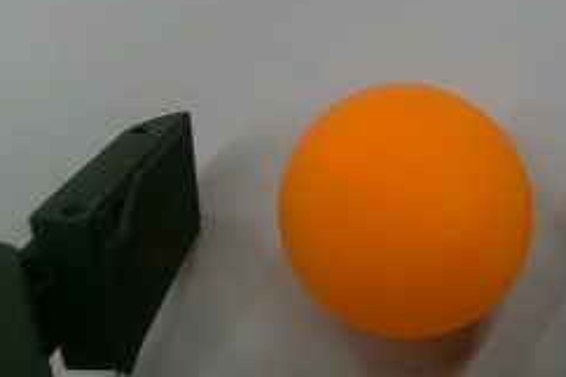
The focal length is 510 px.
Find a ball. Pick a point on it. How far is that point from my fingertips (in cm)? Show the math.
Where the fingertips would meet: pixel (384, 145), depth ≈ 11.2 cm
Ball: pixel (405, 209), depth ≈ 6.8 cm
Forward = object depth - fingertip depth = 6.8 - 11.2 = -4.4 cm
Right of the fingertips ≈ -0.1 cm
Down from the fingertips ≈ 0.8 cm
Straight-line distance = √(forward² + right² + down²) = √((-4.4)² + (-0.1)² + 0.8²) = 4.5 cm
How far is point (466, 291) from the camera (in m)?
0.072
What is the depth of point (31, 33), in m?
0.123
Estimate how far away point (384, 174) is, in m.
0.069
